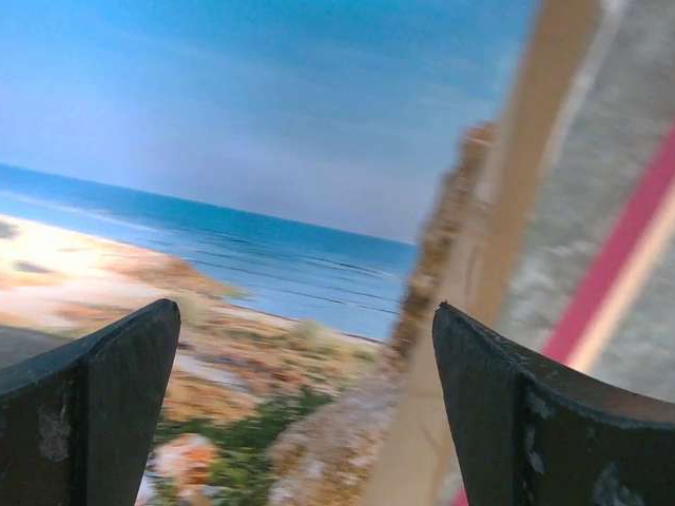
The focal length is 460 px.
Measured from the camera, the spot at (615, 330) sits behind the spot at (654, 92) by 0.046 metres.
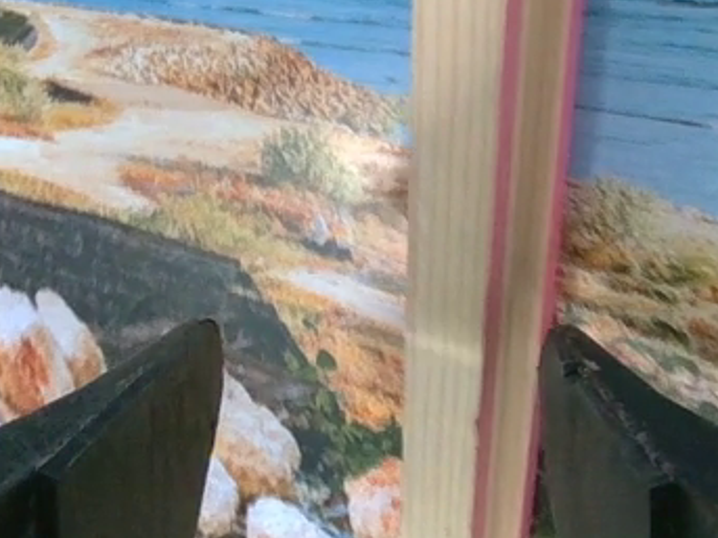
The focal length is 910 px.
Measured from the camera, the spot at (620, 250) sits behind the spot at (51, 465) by 0.063 metres.
